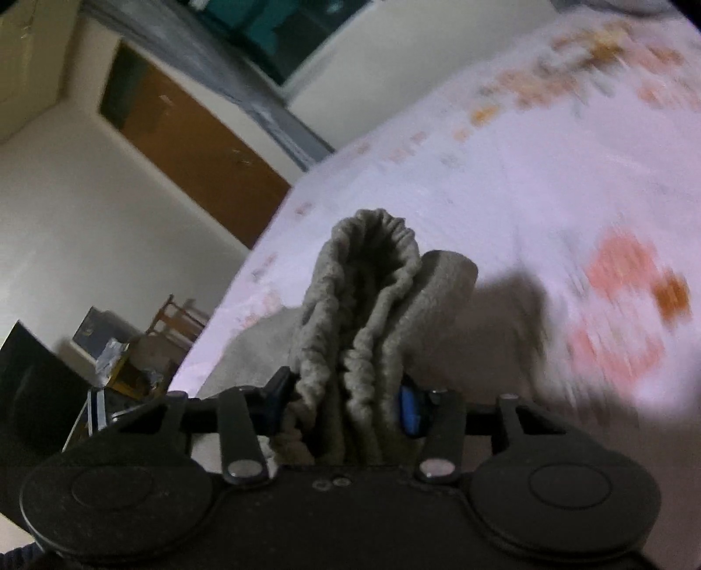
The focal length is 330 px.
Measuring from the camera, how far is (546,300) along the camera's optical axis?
0.20m

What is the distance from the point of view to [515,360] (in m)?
0.20

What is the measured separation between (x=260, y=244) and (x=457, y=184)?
2.862 ft

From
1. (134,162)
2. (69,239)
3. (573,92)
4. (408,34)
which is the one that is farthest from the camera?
(134,162)

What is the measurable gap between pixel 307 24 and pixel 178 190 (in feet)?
5.60

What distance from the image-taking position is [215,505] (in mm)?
46

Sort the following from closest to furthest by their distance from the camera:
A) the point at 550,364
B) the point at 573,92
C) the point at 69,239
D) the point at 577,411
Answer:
the point at 577,411
the point at 550,364
the point at 573,92
the point at 69,239

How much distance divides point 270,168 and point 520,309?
81.78 inches

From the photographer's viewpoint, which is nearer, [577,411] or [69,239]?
[577,411]

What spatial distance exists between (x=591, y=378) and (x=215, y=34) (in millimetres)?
2225

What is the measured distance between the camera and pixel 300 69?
1475mm

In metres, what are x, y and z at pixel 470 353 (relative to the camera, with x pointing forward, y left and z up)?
(0.229, -0.094, -0.039)

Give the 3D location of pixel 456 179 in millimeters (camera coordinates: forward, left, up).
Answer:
(410, -154, 167)

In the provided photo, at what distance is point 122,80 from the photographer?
161.3 centimetres

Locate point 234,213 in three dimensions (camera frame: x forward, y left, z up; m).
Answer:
(2.414, 0.873, 0.696)

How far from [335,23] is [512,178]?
1.64 metres

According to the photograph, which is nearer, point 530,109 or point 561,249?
point 561,249

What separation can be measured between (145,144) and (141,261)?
1.00 meters

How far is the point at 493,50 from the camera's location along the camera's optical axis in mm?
1076

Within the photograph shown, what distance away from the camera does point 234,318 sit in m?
0.81

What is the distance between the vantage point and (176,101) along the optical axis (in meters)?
1.73

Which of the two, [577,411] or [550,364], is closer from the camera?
[577,411]

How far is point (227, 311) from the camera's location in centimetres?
90.0
